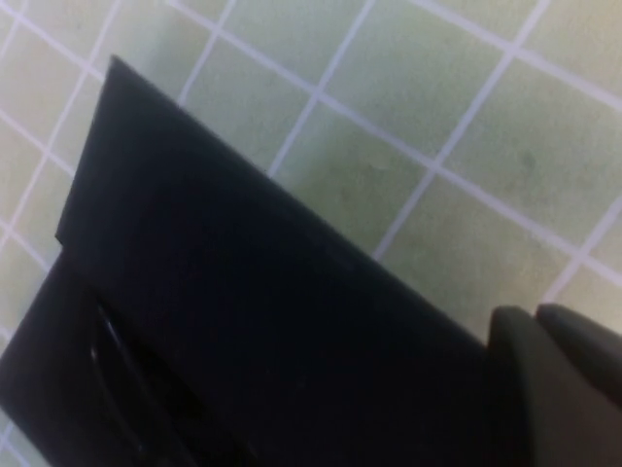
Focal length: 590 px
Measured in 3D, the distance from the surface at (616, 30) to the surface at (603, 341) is 0.109 m.
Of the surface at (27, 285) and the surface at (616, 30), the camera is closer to the surface at (616, 30).
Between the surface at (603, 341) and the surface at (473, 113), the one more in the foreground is the surface at (603, 341).
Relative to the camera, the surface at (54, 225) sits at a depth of 0.260 m.
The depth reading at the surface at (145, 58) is 0.241 m.
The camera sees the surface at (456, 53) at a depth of 0.187 m.
